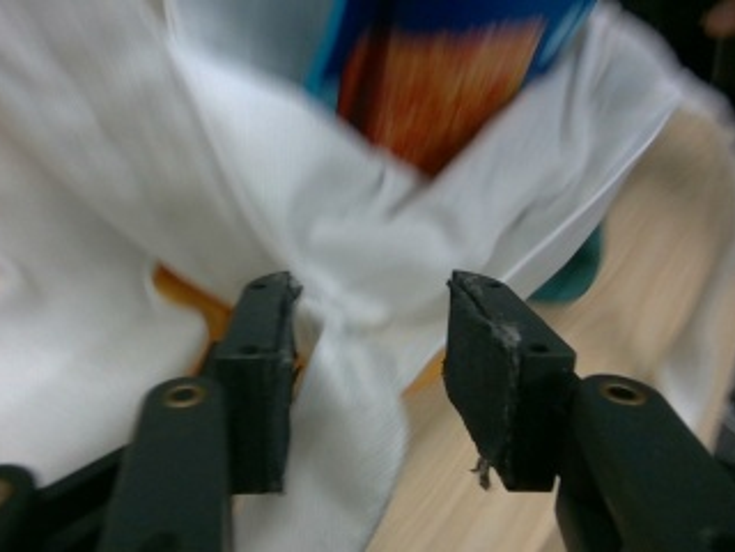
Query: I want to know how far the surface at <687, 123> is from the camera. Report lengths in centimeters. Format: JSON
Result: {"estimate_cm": 40.0}
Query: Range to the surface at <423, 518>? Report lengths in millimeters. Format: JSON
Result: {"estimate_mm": 156}
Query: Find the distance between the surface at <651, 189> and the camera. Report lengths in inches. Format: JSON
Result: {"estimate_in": 12.7}
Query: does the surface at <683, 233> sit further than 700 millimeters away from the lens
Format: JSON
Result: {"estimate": false}
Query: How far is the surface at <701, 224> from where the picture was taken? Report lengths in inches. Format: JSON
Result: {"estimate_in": 12.6}
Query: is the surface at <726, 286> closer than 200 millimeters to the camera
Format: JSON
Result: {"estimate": false}
